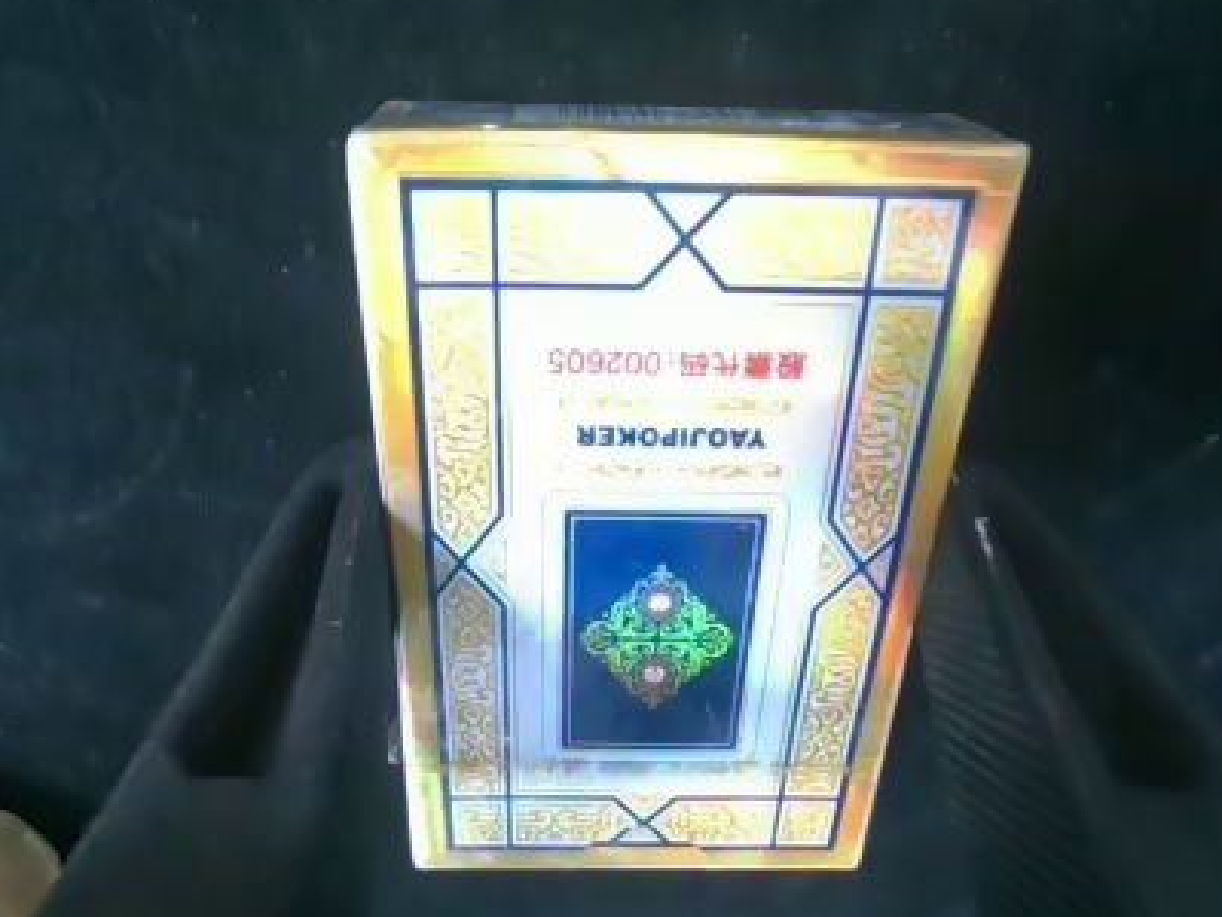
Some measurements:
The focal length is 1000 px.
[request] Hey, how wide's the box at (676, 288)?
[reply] Around 6.5 centimeters
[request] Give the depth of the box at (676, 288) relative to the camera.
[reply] Around 10.2 centimeters
